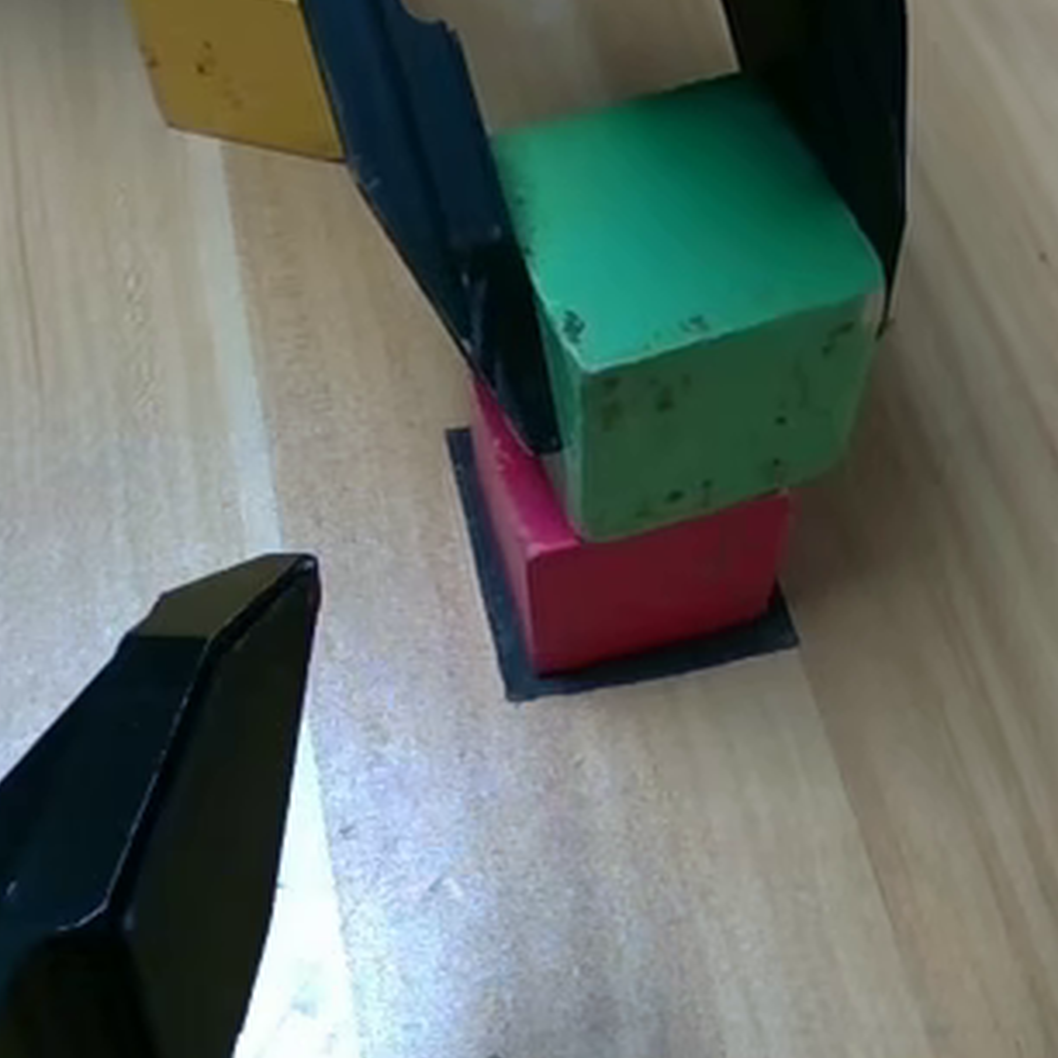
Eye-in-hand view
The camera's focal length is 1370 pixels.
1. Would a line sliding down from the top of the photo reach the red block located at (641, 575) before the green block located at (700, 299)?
no
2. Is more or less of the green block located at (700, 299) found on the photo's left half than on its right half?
less
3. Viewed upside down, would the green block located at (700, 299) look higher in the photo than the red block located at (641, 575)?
no
